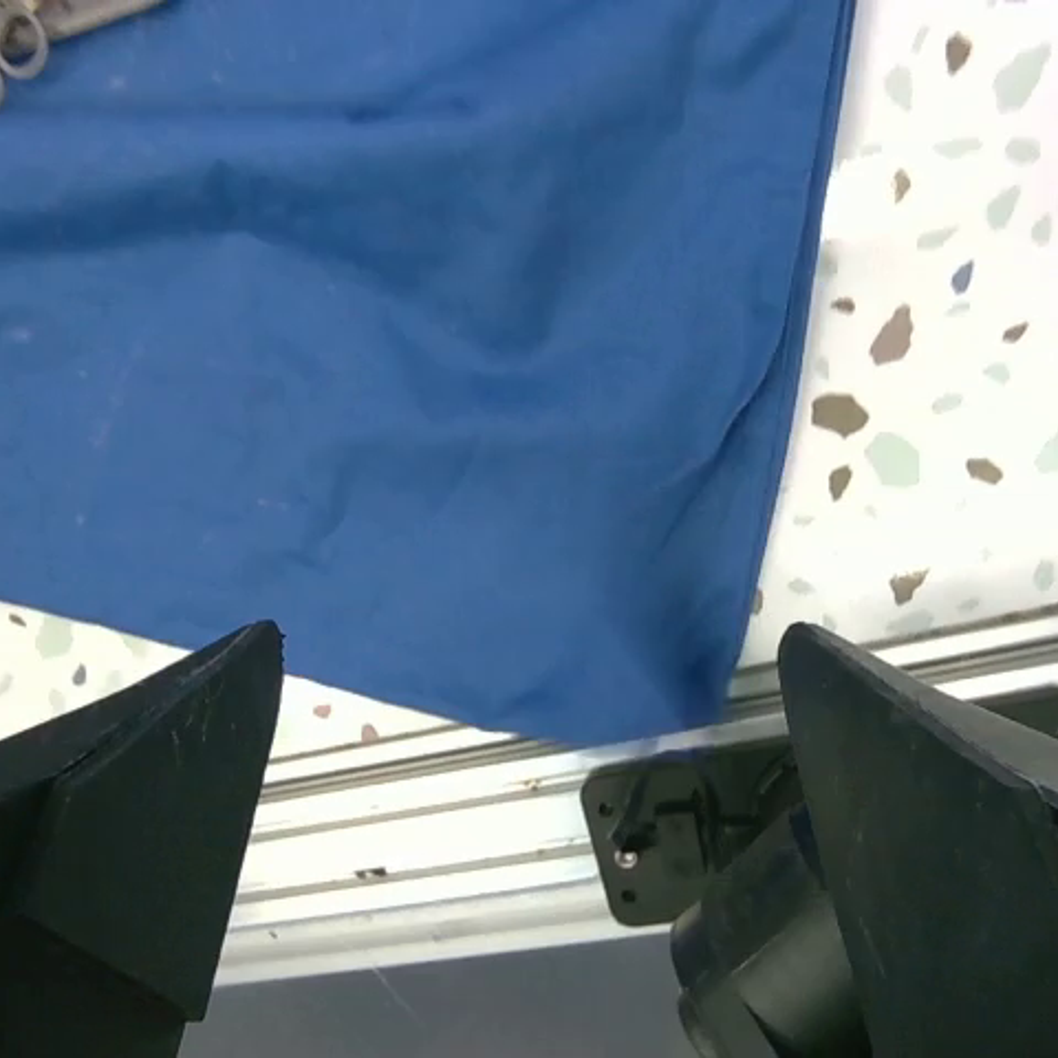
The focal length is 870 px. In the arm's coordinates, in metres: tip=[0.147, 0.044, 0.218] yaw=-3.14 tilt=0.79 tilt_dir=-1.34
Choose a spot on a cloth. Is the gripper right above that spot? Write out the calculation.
Cloth: at (371, 325)
Going straight down, the gripper lands at: (648, 528)
Offset right in the image ≈ -0.118 m
Offset up in the image ≈ 0.083 m
Image right, in the arm's axes = (cos(yaw), sin(yaw)) = (cos(-3.14), sin(-3.14)) = (-1.000, -0.002)
Image up, in the arm's axes = (-sin(yaw), cos(yaw)) = (0.002, -1.000)
Move = offset right × image right + offset up × image up = -0.118 × (-1.000, -0.002) + 0.083 × (0.002, -1.000) = (0.118, -0.083) m
Goal = tip + move = (0.147, 0.044) + (0.118, -0.083) = (0.265, -0.039) m
Length of the move = √(0.118² + (-0.083)²) = 0.144 m
Lined up (within 0.02 m)? 0.144 ≥ 0.02, so no
